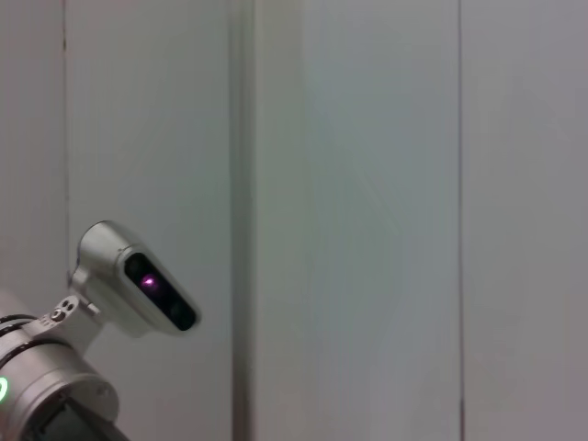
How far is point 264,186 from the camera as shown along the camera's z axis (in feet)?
3.741

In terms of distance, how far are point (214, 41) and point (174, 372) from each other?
77.3 cm

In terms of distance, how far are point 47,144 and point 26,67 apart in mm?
178

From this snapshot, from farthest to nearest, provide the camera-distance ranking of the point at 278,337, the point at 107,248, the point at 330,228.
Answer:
the point at 278,337, the point at 330,228, the point at 107,248

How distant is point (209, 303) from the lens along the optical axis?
131.0cm

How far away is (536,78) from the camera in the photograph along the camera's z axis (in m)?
0.433

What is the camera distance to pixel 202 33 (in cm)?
127.8

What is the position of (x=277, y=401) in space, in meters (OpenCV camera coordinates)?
(-0.043, 0.347, 1.075)

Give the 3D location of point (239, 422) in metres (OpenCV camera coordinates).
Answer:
(-0.146, 0.478, 1.336)

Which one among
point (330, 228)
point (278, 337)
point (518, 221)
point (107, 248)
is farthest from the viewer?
point (278, 337)

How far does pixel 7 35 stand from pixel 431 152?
1.103 meters

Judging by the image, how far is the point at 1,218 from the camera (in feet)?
4.182

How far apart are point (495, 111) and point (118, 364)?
3.592 ft

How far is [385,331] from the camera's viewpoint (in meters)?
0.672

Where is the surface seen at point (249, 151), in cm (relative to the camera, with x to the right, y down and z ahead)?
(-11.4, -15.9, 124.7)

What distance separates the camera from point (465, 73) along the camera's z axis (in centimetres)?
51.6

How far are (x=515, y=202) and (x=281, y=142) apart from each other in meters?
0.613

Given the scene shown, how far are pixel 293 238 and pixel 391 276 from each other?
1.140 feet

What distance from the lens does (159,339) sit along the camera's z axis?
1.305m

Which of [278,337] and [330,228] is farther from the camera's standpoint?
[278,337]

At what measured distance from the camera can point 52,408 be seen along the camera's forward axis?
0.294 metres

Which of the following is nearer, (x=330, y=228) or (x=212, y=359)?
(x=330, y=228)
